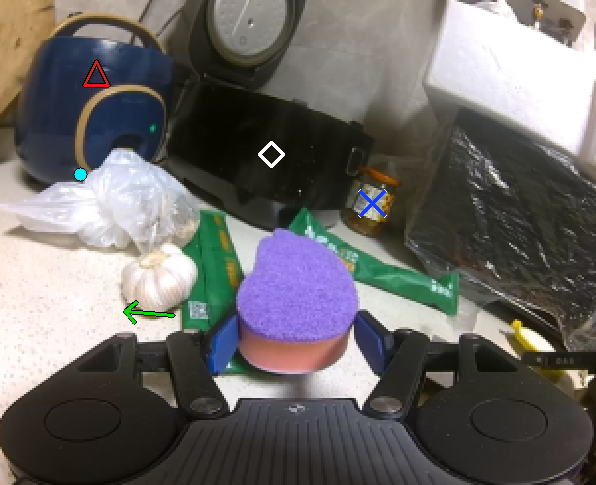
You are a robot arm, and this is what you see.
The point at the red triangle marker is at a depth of 8.4in.
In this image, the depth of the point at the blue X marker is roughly 20.5in.
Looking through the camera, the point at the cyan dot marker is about 10.0in away.
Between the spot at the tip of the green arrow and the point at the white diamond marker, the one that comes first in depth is the spot at the tip of the green arrow.
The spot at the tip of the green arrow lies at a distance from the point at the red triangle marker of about 9.0in.
